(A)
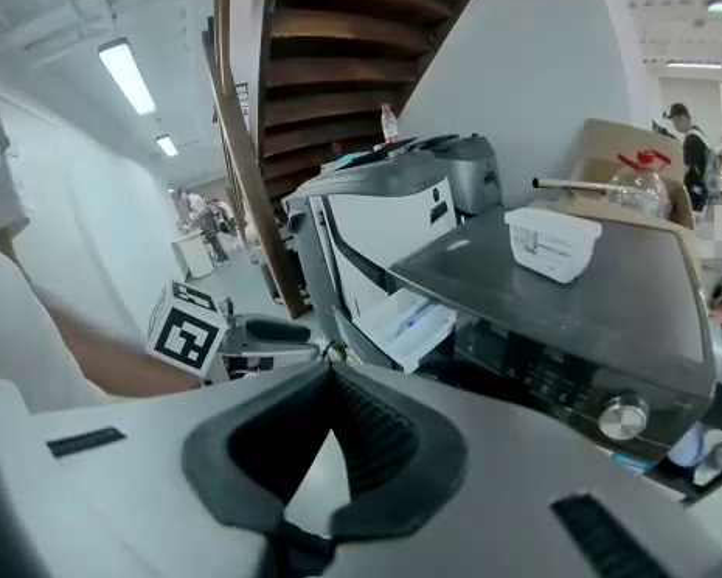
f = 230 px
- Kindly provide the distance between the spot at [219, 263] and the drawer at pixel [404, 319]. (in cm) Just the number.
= 423
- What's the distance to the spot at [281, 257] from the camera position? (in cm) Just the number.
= 173
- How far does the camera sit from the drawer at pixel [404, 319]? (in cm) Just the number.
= 47
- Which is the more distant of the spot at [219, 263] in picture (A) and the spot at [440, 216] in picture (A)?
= spot at [219, 263] in picture (A)
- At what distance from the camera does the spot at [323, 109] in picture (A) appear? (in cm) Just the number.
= 129
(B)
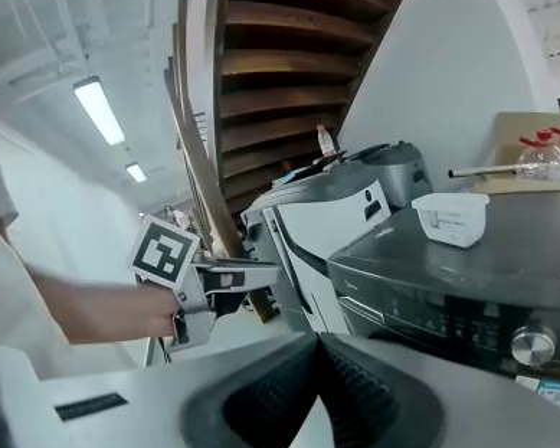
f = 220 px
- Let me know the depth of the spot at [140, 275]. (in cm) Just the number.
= 22
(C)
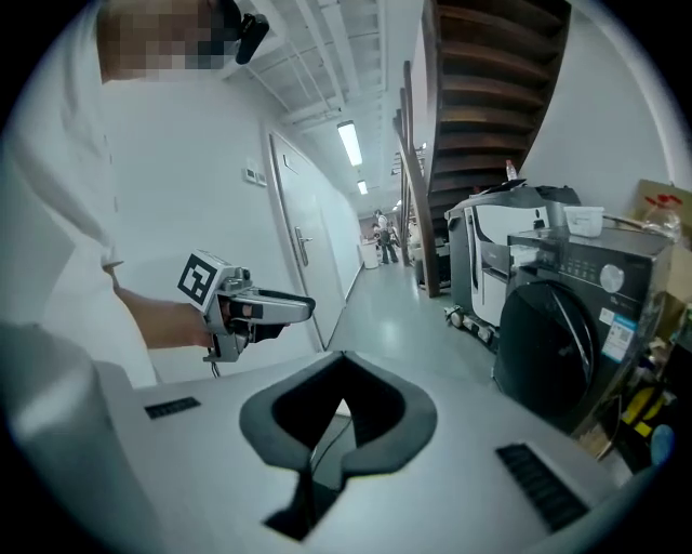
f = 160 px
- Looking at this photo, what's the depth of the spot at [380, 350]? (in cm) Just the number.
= 134
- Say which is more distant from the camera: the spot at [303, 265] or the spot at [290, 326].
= spot at [303, 265]
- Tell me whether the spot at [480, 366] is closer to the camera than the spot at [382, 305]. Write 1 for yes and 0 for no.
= 1
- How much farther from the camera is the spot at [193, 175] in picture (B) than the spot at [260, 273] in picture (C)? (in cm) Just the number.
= 85
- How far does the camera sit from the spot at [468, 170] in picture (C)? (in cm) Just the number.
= 140
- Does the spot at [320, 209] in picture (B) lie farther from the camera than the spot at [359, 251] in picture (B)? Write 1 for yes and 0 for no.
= 1
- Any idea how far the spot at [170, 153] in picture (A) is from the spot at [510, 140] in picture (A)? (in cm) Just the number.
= 444
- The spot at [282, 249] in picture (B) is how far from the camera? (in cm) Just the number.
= 100
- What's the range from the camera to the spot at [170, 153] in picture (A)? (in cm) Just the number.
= 261
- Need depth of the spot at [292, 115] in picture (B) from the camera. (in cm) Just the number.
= 179
